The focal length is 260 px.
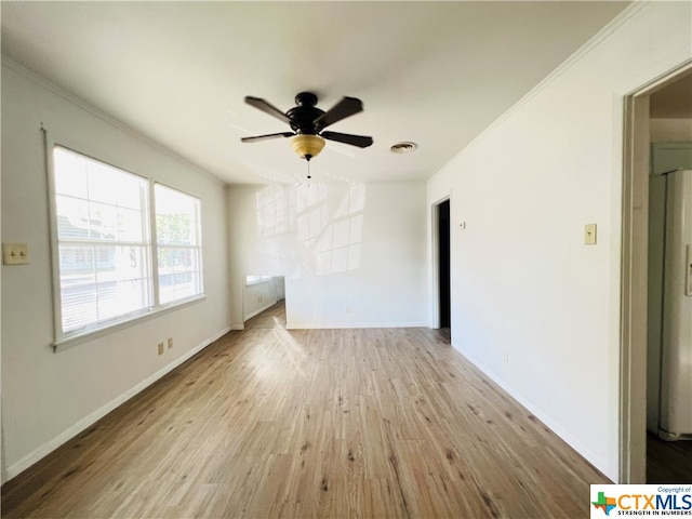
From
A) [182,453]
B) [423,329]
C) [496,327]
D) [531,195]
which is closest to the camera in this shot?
[182,453]

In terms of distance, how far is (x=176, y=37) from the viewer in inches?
56.1

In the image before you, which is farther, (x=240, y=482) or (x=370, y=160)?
(x=370, y=160)

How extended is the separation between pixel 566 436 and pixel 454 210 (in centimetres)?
249

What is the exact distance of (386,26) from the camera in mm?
1369

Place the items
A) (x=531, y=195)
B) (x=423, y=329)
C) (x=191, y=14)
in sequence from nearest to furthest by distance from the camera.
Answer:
(x=191, y=14)
(x=531, y=195)
(x=423, y=329)

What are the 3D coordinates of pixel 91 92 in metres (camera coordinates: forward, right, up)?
(1.92, -1.89, 1.24)

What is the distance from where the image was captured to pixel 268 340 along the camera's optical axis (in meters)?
4.12

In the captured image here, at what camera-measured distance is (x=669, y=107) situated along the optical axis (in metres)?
2.01

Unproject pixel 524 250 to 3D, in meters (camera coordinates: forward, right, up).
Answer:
(2.12, 1.47, 0.08)

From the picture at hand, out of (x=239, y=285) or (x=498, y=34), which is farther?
(x=239, y=285)

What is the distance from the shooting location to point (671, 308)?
5.49 ft

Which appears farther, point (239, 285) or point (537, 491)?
point (239, 285)

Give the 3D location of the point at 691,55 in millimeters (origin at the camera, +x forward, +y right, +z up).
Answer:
(1103, 1473, 869)

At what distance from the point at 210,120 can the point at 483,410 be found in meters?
3.44

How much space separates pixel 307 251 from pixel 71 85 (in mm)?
3294

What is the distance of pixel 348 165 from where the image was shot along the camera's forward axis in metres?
3.62

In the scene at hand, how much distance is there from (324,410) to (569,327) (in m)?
1.91

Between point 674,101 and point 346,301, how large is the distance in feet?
13.6

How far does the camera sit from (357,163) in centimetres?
354

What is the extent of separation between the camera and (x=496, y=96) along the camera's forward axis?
202 cm

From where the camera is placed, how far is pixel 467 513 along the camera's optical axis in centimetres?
129

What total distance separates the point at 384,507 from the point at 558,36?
272 centimetres
